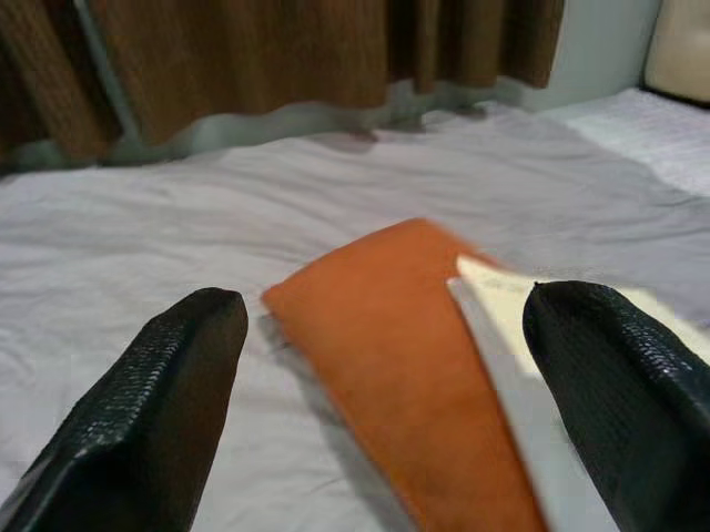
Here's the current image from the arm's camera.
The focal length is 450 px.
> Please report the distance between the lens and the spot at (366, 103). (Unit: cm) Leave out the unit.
83.1
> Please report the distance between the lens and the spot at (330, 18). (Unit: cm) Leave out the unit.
76.2
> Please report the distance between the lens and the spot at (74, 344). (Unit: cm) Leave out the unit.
48.3
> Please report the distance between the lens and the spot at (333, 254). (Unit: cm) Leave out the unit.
47.3
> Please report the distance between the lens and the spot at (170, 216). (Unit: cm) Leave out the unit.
70.0
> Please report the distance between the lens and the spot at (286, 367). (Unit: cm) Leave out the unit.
45.1
